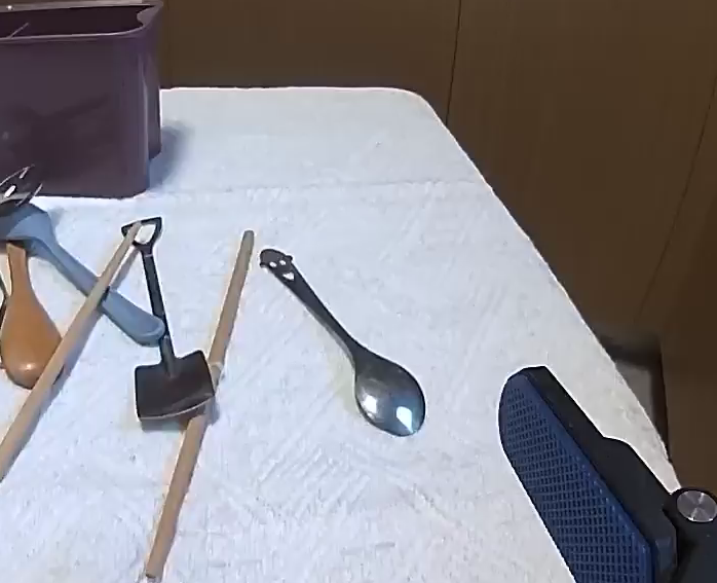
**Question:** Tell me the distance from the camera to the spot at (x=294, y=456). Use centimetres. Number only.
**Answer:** 24

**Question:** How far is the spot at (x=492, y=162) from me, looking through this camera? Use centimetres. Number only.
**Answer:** 88

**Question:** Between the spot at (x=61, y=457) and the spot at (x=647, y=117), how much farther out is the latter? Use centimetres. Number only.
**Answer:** 56

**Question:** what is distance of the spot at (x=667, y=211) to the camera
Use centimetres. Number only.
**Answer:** 84

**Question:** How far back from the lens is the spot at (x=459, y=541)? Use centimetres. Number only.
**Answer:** 22

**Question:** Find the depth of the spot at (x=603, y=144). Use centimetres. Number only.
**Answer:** 82

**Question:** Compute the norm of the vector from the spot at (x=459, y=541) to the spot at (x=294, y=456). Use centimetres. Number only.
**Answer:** 7

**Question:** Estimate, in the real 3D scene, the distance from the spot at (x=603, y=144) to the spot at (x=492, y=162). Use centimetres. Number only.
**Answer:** 16

